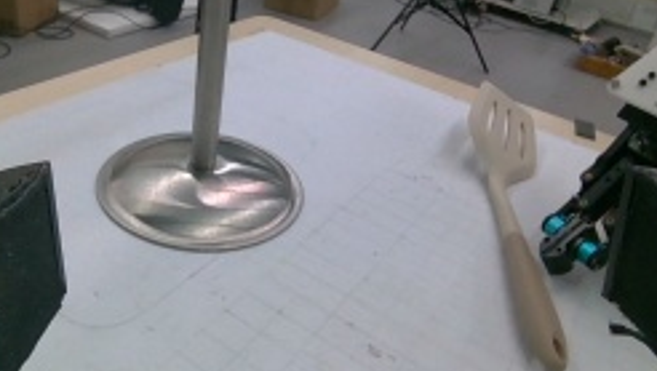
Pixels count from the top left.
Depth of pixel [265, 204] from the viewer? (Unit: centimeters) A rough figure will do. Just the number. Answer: 41
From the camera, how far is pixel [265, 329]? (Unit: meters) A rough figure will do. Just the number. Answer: 0.32
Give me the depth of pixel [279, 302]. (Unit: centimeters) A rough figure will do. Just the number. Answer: 34
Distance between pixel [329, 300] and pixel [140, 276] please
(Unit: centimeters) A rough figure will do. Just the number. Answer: 11
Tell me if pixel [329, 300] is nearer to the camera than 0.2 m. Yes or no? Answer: No
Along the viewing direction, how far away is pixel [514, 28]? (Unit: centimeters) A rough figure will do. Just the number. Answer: 343
